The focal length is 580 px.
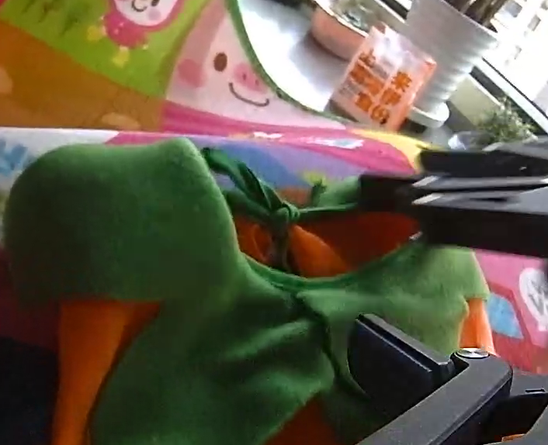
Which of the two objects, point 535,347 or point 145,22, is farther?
point 145,22

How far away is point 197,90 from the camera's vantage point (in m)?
0.581

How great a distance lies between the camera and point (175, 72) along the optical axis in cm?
57.0

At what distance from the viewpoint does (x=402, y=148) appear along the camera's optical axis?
1.649 feet

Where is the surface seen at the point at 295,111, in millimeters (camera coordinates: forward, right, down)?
(634, 25, -122)

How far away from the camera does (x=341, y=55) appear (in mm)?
2019

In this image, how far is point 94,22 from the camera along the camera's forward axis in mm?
489

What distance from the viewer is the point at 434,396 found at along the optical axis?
3.53 inches

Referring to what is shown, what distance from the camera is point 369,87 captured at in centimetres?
169.1

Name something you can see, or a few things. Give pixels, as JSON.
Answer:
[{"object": "green-and-orange garment", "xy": [206, 287]}]

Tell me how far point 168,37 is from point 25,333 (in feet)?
1.372

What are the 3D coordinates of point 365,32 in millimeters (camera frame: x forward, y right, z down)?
(1982, 342, -667)

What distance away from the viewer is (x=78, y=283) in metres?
0.180

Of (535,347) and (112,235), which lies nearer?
(112,235)

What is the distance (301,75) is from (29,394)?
1.762 meters

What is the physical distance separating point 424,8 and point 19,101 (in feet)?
4.959

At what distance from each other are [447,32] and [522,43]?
0.520 metres
